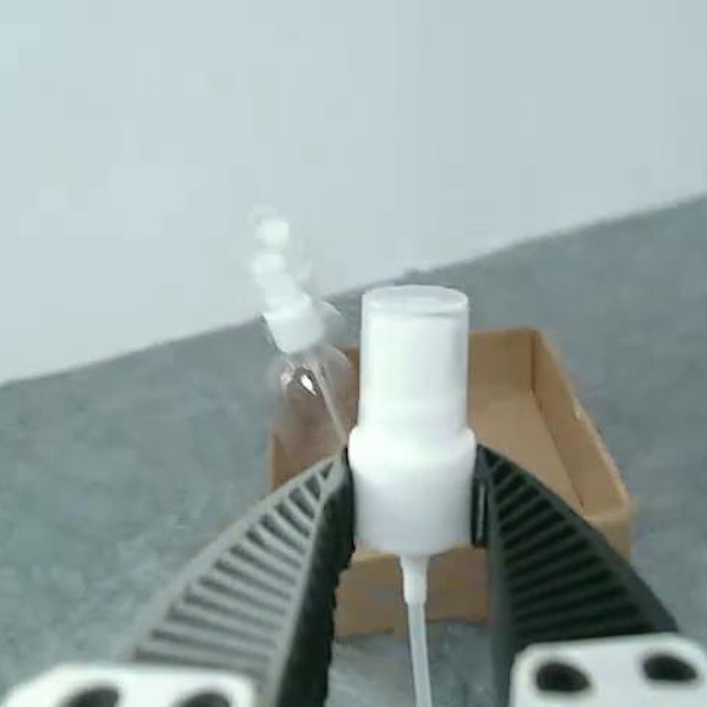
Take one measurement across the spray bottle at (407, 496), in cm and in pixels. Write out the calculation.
True span ≈ 2.1 cm
Endpoints: (355, 496), (470, 496)
Apparent span = 470 − 355 = 115 px
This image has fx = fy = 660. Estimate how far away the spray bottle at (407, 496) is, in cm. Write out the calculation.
Distance = focal length × true span ÷ apparent span = 660 × 2.1 ÷ 115 = 12.1 cm
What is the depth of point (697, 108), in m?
0.580
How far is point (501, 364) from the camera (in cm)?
40.1
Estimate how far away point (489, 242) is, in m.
0.608
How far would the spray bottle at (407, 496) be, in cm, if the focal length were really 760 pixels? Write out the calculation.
Distance = focal length × true span ÷ apparent span = 760 × 2.1 ÷ 115 = 13.9 cm
